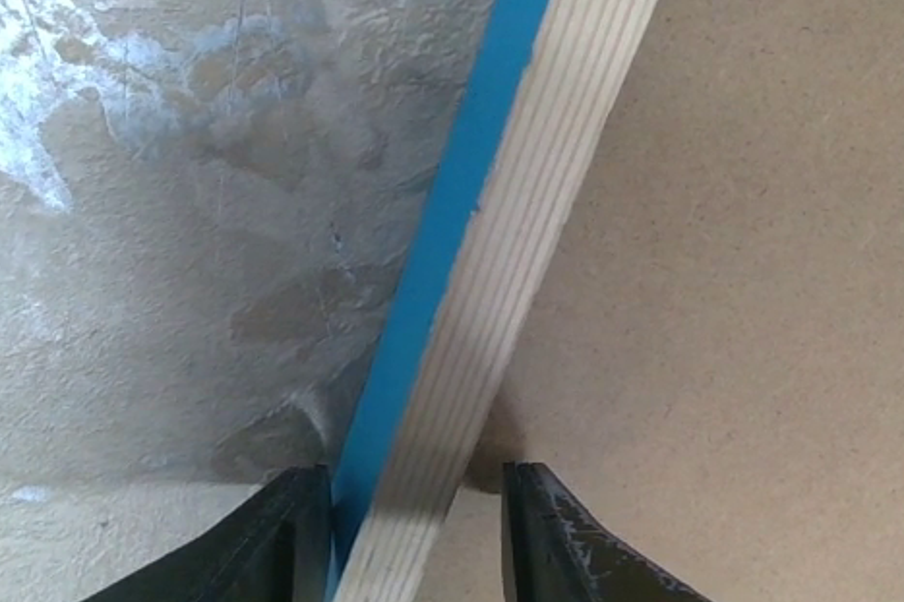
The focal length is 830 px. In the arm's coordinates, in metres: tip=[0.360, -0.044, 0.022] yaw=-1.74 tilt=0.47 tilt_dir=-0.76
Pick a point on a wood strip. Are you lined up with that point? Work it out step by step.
Wood strip: pixel (525, 231)
Where the gripper would land: (418, 481)
Offset right in the picture: about 0.015 m
Offset up in the picture: about 0.047 m
Picture right, in the arm's axes = (cos(yaw), sin(yaw)) = (cos(-1.74), sin(-1.74)) = (-0.168, -0.986)
Picture up, in the arm's axes = (-sin(yaw), cos(yaw)) = (0.986, -0.168)
Move = offset right * picture right + offset up * picture up = 0.015 * (-0.168, -0.986) + 0.047 * (0.986, -0.168) = (0.044, -0.023) m
Goal = tip + move = (0.360, -0.044) + (0.044, -0.023) = (0.404, -0.067) m
Distance to move = sqrt(0.044^2 + (-0.023)^2) = 0.050 m
Lined up (within 0.02 m)? 0.050 >= 0.02, so no
